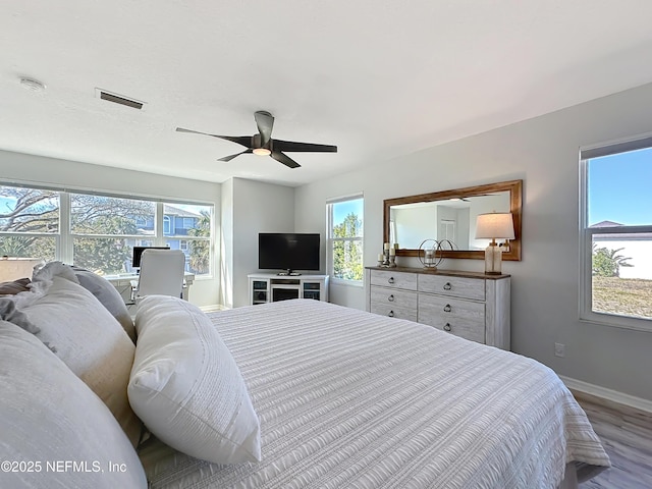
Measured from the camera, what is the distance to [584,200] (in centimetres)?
254

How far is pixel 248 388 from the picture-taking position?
104cm

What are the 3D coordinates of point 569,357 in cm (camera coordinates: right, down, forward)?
(218, 100, 258)

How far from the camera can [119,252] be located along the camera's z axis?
4.68m

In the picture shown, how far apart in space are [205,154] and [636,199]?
14.7 feet

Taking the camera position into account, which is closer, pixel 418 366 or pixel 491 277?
pixel 418 366

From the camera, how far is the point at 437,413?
3.03 feet

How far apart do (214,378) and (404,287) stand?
116 inches

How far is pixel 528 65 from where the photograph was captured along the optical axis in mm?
2002

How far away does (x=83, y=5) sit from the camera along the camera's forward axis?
5.04ft

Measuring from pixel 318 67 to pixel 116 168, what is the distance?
415 cm

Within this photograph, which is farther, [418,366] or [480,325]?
[480,325]

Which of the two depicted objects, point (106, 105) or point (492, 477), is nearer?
point (492, 477)

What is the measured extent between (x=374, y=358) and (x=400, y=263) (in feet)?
9.47

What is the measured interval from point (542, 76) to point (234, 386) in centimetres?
281

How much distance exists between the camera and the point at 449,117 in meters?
2.80

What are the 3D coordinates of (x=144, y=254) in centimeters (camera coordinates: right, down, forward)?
(-215, 11, 341)

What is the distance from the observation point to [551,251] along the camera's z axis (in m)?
2.68

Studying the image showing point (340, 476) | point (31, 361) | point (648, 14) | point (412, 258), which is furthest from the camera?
point (412, 258)

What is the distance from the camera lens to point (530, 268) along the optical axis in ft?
9.25

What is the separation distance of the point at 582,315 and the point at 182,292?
464 centimetres

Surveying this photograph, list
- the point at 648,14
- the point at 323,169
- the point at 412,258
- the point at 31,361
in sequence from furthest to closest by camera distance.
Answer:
the point at 323,169
the point at 412,258
the point at 648,14
the point at 31,361

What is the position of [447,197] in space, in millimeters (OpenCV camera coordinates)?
(1466, -570, 3477)
